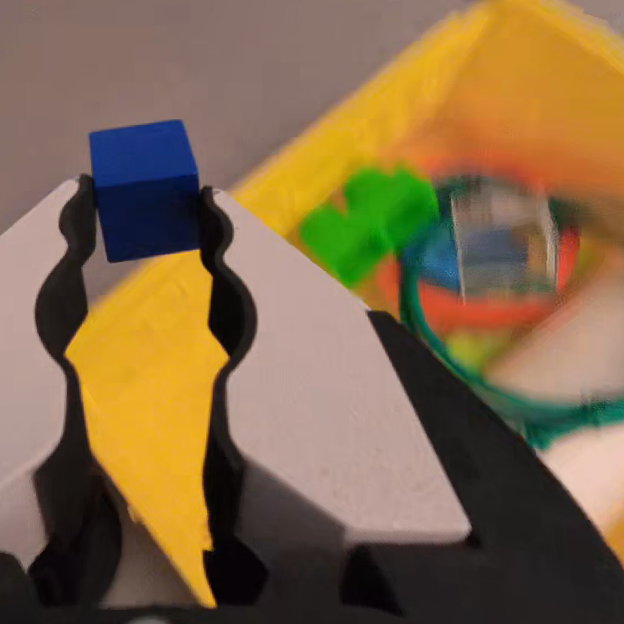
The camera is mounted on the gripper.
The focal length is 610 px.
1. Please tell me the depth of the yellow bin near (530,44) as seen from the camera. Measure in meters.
0.316 m.
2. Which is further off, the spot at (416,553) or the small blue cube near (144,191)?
The small blue cube near (144,191).
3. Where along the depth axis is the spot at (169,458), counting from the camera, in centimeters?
32.3 cm.
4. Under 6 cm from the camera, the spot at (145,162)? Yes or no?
No.
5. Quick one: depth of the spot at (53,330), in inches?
3.5 in.
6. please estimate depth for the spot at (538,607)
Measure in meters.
0.068 m.
